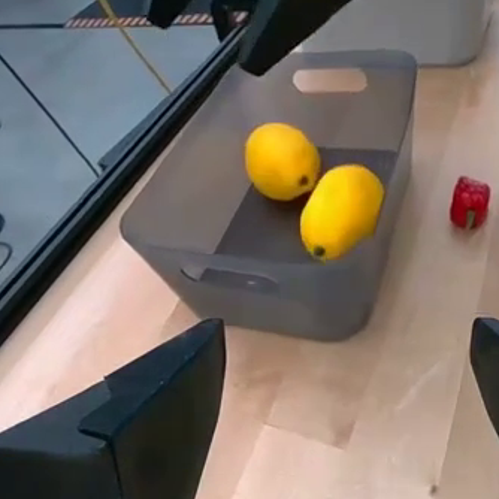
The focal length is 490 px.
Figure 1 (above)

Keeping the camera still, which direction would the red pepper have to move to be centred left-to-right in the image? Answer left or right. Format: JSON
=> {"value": "left"}
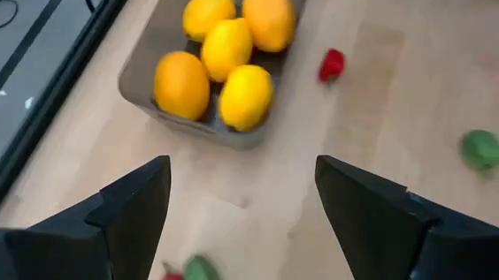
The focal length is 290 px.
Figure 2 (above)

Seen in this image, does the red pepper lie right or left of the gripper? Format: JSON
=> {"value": "right"}
